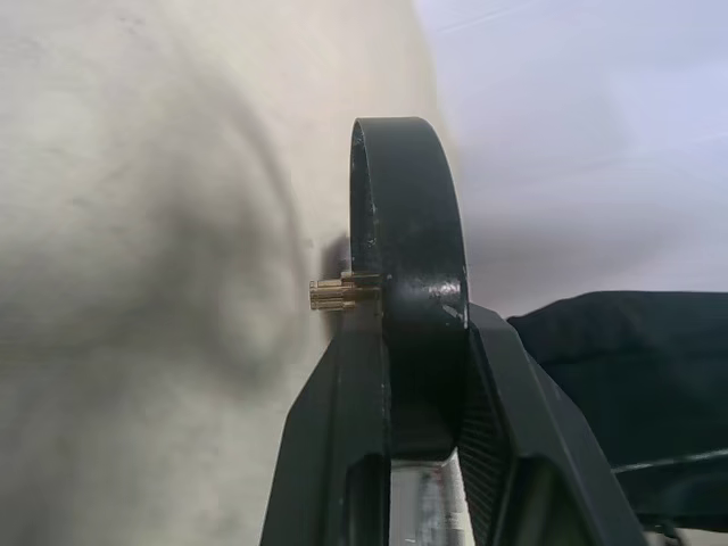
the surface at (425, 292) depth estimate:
7.4 cm
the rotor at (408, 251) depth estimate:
7.6 cm
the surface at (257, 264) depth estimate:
15.8 cm
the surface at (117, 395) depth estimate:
9.6 cm
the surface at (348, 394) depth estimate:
6.4 cm
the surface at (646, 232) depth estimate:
88.0 cm
